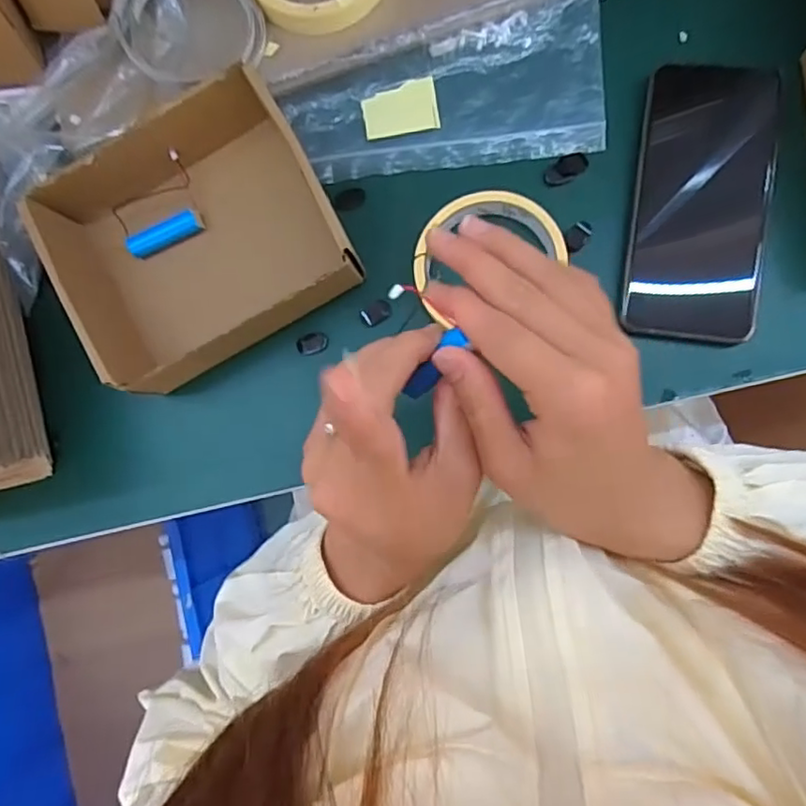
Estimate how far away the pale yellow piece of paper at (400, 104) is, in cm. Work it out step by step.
Edge pixels: (362, 115), (437, 101)
Physical span ≈ 5.1 cm
Apparent span = √((437 - 362)² + (115 - 101)²) = 76 px
Focal length ≈ 600 px
Distance from the camera = focal length × physical span / apparent span = 600 × 5.1 / 76 = 40.3 cm
